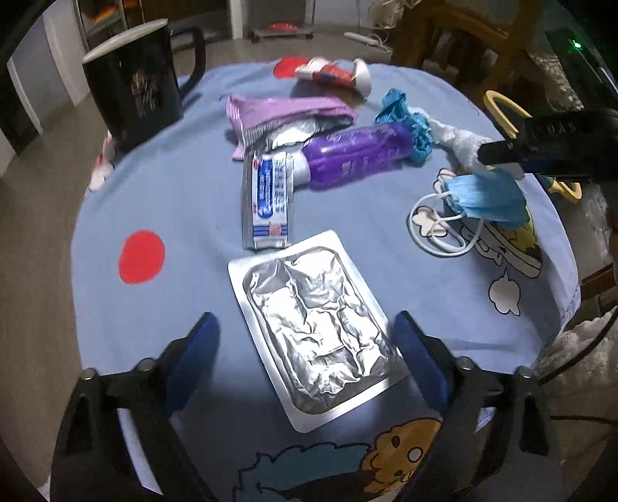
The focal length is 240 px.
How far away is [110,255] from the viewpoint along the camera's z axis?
0.124 m

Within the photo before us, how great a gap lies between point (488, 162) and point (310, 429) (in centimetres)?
21.6

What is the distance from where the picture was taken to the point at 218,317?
11.7 cm

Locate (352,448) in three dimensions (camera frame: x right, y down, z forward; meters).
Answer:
(0.024, 0.101, 0.090)

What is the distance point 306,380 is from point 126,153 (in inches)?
9.38

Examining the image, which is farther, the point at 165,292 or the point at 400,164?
the point at 400,164

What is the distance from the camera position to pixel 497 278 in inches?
5.58

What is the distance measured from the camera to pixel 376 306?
0.120m

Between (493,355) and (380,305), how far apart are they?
95 mm

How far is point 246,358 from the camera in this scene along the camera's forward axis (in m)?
0.110

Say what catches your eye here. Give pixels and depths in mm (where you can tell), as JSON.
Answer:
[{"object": "wooden chair", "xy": [477, 29]}, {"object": "small tube", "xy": [268, 200], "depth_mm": 136}, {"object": "silver foil blister pack", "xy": [313, 320], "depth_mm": 112}, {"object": "black mug", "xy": [133, 83]}, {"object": "blue cartoon cloth", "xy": [173, 200], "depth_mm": 146}, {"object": "pink wrapper", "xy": [286, 114], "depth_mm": 165}]

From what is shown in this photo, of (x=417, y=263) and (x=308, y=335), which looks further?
(x=417, y=263)

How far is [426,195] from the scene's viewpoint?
16.9cm

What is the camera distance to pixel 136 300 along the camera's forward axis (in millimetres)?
115

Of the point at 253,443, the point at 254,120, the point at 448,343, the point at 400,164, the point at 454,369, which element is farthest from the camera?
the point at 400,164

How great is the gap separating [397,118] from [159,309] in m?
0.238

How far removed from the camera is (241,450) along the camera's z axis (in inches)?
3.44

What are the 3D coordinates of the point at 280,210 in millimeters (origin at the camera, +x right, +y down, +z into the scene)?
(-15, -25, 138)
